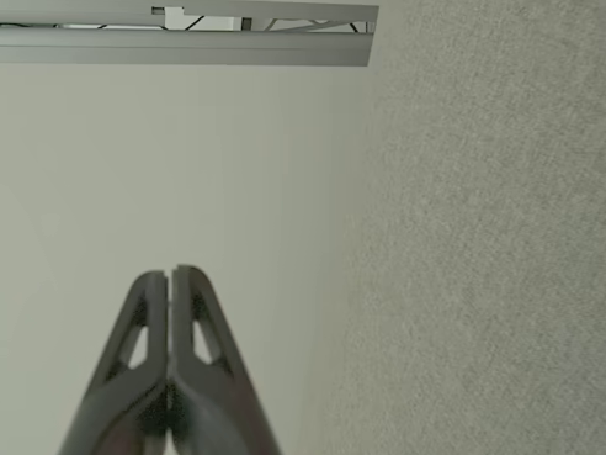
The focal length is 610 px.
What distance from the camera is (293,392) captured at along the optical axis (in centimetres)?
90.5

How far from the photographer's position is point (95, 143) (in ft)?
2.270

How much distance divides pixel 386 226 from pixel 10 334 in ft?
2.085

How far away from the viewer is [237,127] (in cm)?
71.7

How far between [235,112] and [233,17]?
10.6 centimetres

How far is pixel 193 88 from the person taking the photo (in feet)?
2.253

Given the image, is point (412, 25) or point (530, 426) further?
point (412, 25)

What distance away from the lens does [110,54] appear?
652 millimetres

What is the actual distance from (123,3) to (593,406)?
1.944 feet

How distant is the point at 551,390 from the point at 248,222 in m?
0.582

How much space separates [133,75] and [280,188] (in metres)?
0.224

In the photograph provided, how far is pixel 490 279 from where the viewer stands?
0.827 ft

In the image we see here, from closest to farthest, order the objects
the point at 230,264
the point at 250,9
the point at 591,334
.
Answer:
the point at 591,334 → the point at 250,9 → the point at 230,264

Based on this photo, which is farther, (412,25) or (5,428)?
(5,428)

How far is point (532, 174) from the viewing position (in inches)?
9.05

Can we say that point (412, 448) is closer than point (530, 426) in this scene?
No

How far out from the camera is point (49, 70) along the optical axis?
2.120ft

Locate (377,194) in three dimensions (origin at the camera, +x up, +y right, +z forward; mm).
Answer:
(20, 42, 386)

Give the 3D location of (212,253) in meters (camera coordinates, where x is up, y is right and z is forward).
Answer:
(-0.033, -0.118, 0.784)

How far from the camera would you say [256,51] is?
686 mm

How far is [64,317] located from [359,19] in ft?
1.736

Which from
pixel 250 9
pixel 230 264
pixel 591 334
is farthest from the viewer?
pixel 230 264

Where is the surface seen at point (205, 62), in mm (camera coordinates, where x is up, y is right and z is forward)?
(187, -111, 678)
